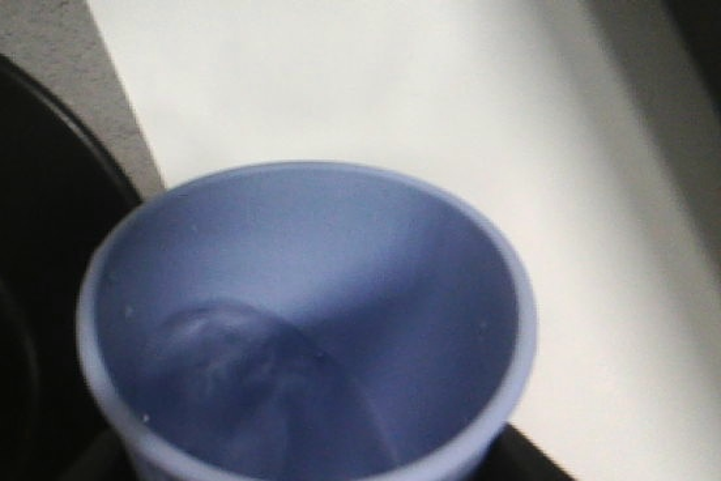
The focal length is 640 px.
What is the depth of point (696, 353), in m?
0.315
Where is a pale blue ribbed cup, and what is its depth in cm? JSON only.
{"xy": [395, 280], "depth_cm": 15.5}
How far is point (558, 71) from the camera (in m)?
0.316
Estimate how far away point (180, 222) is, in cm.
14.5
